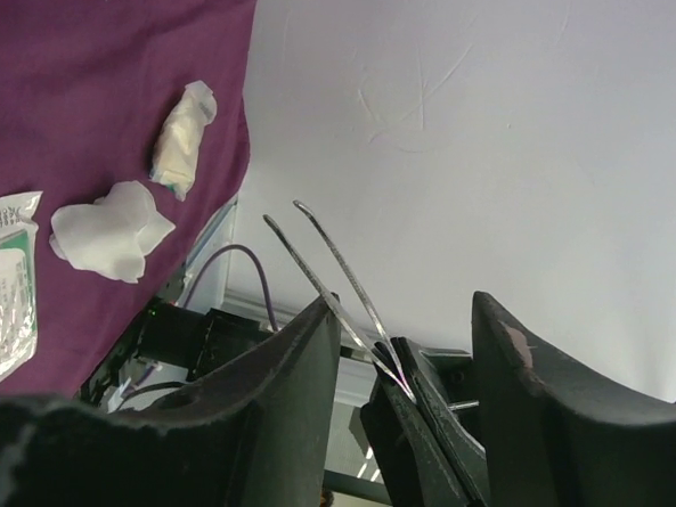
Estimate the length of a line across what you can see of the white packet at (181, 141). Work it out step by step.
Physical size ~ 10.7 cm
Endpoints: (167, 187), (201, 81)
Size in the image = sqrt((201 - 167)**2 + (187 - 81)**2) = 111 px
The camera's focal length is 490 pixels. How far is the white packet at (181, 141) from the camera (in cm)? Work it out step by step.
Depth = focal length * physical size / size in the image = 490 * 10.7 / 111 = 47.2 cm
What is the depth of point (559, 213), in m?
0.764
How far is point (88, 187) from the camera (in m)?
0.359
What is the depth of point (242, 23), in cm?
55.6
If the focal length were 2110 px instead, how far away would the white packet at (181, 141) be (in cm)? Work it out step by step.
Depth = focal length * physical size / size in the image = 2110 * 10.7 / 111 = 203.4 cm
